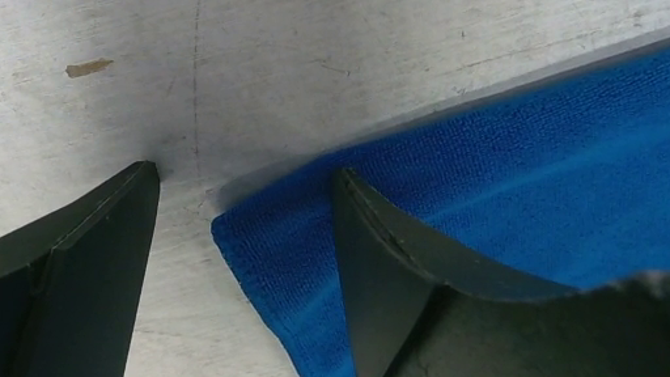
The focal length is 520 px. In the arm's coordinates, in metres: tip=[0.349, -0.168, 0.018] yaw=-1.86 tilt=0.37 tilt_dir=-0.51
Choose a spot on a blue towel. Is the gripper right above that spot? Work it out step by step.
Blue towel: at (554, 178)
Going straight down, the gripper lands at: (241, 168)
Offset right in the image ≈ 0.095 m
Offset up in the image ≈ -0.004 m
Image right, in the arm's axes = (cos(yaw), sin(yaw)) = (cos(-1.86), sin(-1.86)) = (-0.285, -0.958)
Image up, in the arm's axes = (-sin(yaw), cos(yaw)) = (0.958, -0.285)
Move = offset right × image right + offset up × image up = 0.095 × (-0.285, -0.958) + (-0.004) × (0.958, -0.285) = (-0.031, -0.090) m
New position = tip + move = (0.349, -0.168) + (-0.031, -0.090) = (0.318, -0.258) m
Length of the move = √((-0.031)² + (-0.090)²) = 0.095 m
Lined up (within 0.02 m)? 0.095 ≥ 0.02, so no
